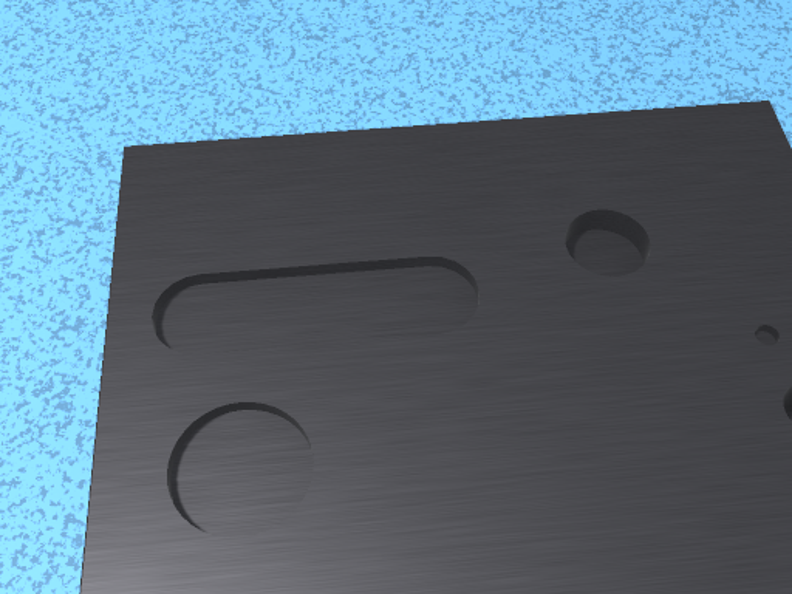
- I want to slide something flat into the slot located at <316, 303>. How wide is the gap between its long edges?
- 1.0 in
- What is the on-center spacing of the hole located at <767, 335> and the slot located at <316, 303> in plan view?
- 4.8 in
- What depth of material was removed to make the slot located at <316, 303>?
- 0.2 in
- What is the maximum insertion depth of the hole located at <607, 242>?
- 0.4 in
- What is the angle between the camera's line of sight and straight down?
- 35°
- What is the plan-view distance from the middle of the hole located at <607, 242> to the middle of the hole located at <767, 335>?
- 2.0 in
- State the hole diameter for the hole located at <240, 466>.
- 1.4 in
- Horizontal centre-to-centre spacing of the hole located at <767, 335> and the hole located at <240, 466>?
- 5.6 in
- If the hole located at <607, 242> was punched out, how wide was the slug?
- 1.0 in
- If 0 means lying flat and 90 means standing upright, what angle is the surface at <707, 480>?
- 0°
